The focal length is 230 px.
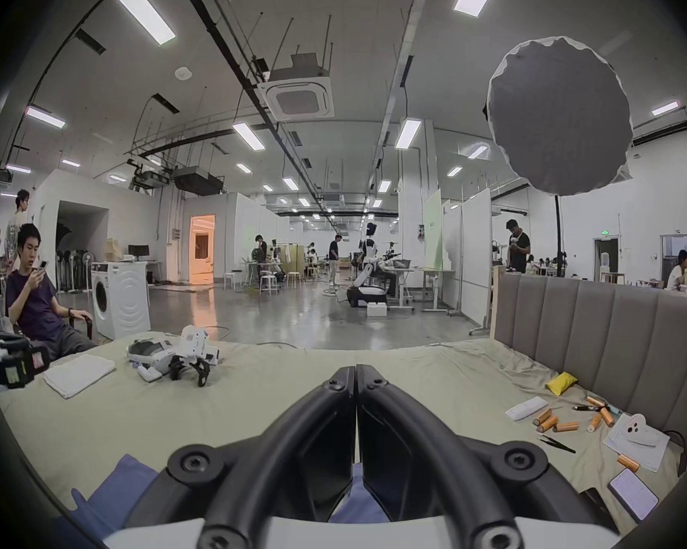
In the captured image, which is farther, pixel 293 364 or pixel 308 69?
pixel 308 69

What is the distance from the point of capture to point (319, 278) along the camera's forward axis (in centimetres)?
705.4

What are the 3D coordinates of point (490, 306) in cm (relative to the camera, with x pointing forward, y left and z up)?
(233.3, -173.8, -39.8)

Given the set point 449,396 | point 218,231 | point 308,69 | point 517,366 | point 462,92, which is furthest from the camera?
point 218,231

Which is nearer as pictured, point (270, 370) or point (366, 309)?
point (270, 370)

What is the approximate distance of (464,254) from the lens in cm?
306.2

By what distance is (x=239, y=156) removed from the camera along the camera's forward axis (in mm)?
6318

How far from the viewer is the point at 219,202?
21.077 feet

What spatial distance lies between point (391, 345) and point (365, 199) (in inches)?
235.16

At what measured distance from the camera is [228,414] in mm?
499

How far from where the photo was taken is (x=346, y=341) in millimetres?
2426

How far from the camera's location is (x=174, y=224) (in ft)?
19.715

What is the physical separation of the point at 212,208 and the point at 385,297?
6068 millimetres

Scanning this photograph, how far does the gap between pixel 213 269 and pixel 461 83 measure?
827.3cm

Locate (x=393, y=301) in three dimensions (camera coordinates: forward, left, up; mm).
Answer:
(4205, -926, -506)

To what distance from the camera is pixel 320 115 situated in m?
3.112

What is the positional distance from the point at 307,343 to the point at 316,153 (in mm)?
6666

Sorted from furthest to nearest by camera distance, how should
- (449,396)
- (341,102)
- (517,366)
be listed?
(341,102) > (517,366) > (449,396)

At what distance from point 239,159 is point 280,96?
15.930ft

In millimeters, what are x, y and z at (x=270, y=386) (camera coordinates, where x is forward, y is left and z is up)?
(672, 241, -366)

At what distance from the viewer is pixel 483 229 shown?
7.971 feet

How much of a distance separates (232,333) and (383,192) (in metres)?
6.160

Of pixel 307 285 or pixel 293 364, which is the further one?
pixel 307 285
